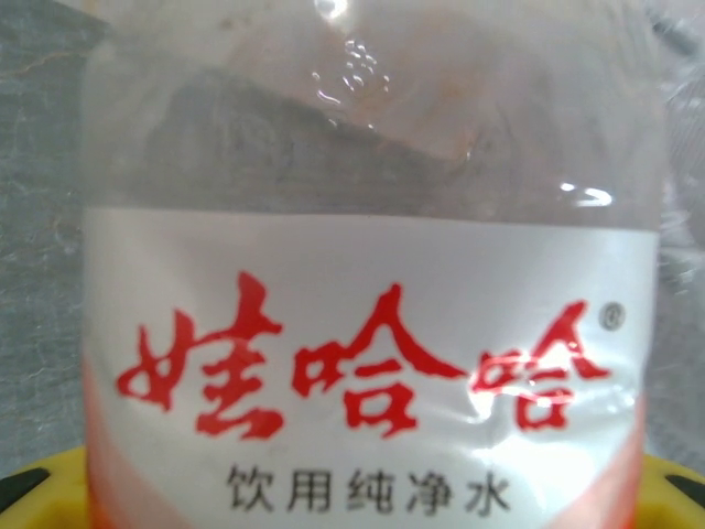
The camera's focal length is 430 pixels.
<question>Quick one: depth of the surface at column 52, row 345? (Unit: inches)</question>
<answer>10.7 in</answer>
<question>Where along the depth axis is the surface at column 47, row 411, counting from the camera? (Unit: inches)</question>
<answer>10.2 in</answer>
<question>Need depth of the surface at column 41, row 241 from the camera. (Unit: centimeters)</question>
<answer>29.5 cm</answer>
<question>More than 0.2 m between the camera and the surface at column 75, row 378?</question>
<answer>yep</answer>
